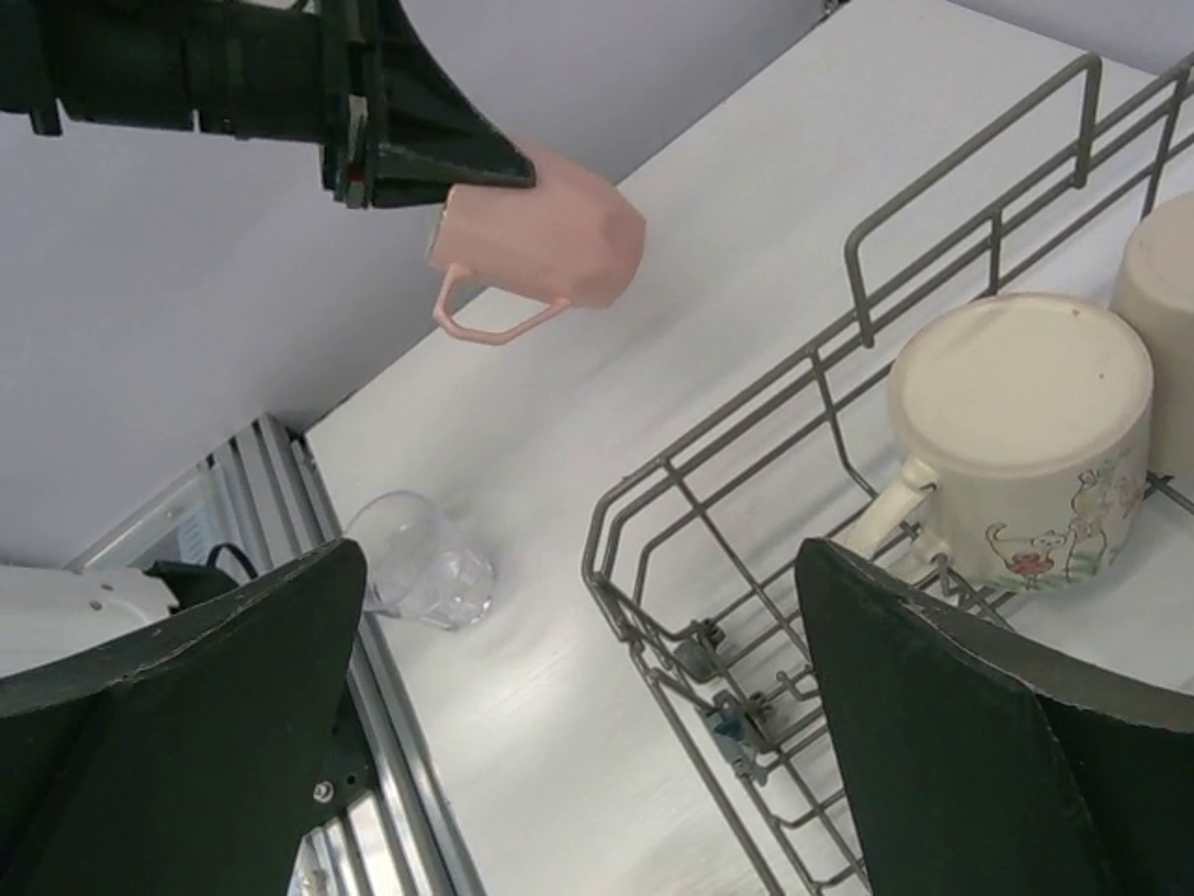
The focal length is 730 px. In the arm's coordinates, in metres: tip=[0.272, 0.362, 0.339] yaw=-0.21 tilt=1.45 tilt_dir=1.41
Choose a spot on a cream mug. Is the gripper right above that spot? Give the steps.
Cream mug: at (1017, 420)
Where the gripper would land: (794, 775)
Error right in the image ~ 0.127 m
Error up in the image ~ 0.110 m
Image right, in the arm's axes = (cos(yaw), sin(yaw)) = (cos(-0.21), sin(-0.21)) = (0.978, -0.208)
Image up, in the arm's axes = (-sin(yaw), cos(yaw)) = (0.208, 0.978)
Move = error right * image right + error up * image up = 0.127 * (0.978, -0.208) + 0.110 * (0.208, 0.978) = (0.147, 0.081) m
Target = tip + move = (0.272, 0.362) + (0.147, 0.081) = (0.419, 0.443) m
Distance to move = sqrt(0.147**2 + 0.081**2) = 0.168 m
Lined up (within 0.02 m)? 0.168 >= 0.02, so no
